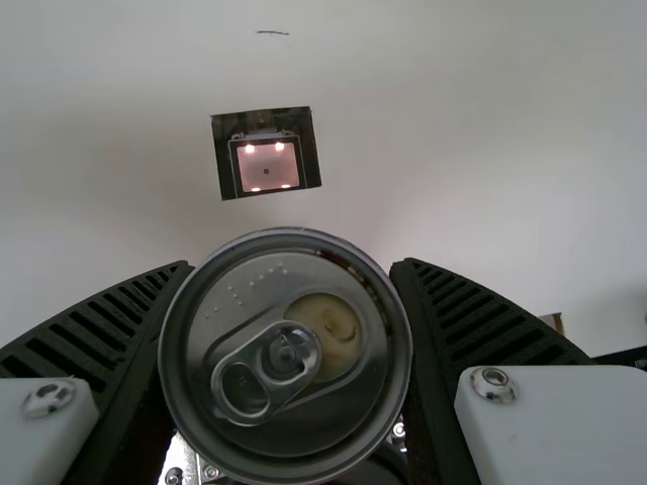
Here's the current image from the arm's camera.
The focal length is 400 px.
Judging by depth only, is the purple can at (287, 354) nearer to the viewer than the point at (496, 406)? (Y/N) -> N
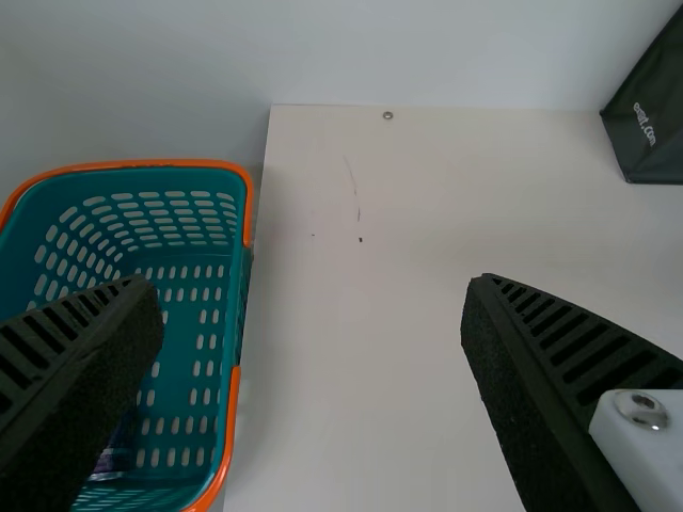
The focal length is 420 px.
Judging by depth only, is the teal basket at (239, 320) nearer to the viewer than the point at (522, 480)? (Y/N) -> N
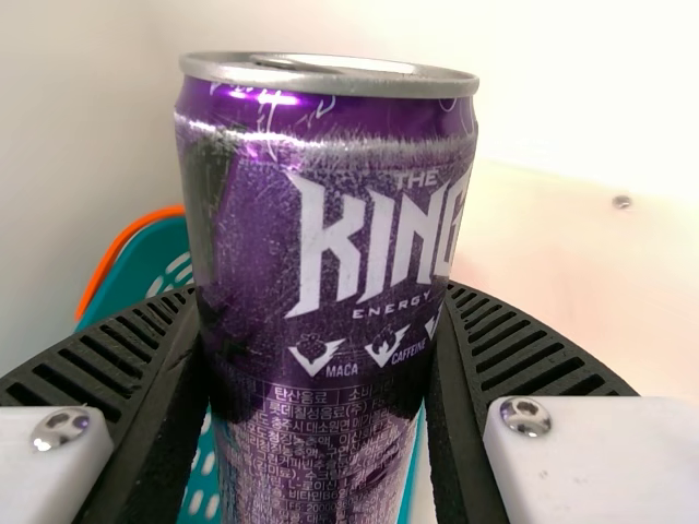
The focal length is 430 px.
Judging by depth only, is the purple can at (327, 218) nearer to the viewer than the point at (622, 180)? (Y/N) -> Y
